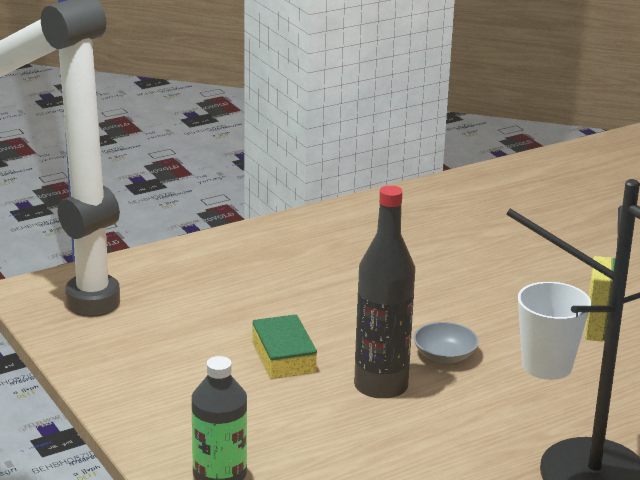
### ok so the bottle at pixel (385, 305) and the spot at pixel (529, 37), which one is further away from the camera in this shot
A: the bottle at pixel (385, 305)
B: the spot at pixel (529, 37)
B: the spot at pixel (529, 37)

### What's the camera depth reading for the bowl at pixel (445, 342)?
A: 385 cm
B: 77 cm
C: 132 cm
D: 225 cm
D: 225 cm

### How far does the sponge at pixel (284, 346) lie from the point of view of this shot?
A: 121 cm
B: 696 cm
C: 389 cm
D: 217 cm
D: 217 cm

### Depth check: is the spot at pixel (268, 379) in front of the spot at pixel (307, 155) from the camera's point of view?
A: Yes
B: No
A: Yes

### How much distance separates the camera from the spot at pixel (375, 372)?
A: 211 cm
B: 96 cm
A: 211 cm

